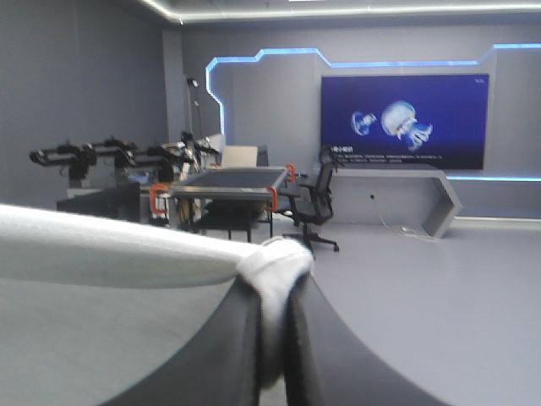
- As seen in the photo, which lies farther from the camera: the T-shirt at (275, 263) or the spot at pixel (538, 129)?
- the spot at pixel (538, 129)
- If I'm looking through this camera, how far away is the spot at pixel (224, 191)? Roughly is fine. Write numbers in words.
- two hundred thirty-three centimetres
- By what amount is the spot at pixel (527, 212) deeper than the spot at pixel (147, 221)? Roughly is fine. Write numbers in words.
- one hundred thirteen centimetres
